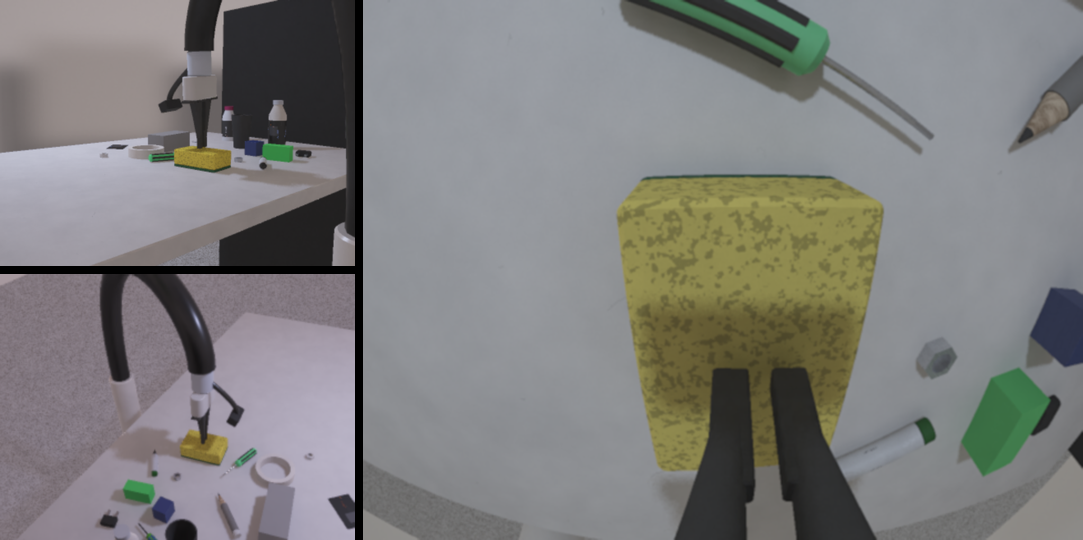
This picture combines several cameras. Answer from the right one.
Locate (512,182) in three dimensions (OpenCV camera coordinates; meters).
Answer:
(-0.083, -0.034, 0.121)

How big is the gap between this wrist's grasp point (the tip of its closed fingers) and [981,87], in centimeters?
15.3

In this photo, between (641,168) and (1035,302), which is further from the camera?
(1035,302)

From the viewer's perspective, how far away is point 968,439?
0.683 feet

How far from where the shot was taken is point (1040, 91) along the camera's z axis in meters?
0.11

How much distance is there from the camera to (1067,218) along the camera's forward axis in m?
0.14

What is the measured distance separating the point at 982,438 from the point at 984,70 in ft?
0.78

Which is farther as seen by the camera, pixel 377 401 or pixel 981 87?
pixel 377 401

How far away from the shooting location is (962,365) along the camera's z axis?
0.18m

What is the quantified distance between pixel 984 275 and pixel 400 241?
0.974ft

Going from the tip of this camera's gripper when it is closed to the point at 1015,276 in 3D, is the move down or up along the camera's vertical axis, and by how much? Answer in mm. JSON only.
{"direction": "up", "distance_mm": 30}

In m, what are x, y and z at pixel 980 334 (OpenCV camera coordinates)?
(0.151, 0.038, 0.171)

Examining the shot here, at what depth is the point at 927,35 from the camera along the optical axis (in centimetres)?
10.5

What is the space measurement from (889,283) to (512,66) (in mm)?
181

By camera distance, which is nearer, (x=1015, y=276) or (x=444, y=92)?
(x=444, y=92)

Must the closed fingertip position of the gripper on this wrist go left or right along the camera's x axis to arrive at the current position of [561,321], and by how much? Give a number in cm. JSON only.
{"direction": "left", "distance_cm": 8.3}

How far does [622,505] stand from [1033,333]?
0.31 meters

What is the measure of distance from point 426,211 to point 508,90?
68 mm

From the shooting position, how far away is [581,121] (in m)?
0.11

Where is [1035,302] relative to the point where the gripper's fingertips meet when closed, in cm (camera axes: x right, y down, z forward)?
(18.9, -1.4, 5.8)

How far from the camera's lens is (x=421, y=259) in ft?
0.42

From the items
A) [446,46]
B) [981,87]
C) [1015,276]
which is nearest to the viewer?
[446,46]

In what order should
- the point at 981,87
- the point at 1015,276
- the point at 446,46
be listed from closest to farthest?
the point at 446,46 → the point at 981,87 → the point at 1015,276

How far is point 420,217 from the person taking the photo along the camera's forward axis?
12.1 centimetres

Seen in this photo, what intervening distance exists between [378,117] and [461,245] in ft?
0.26

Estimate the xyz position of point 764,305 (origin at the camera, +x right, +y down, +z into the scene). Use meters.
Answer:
(0.012, 0.011, 0.103)

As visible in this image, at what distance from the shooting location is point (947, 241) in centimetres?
14.4
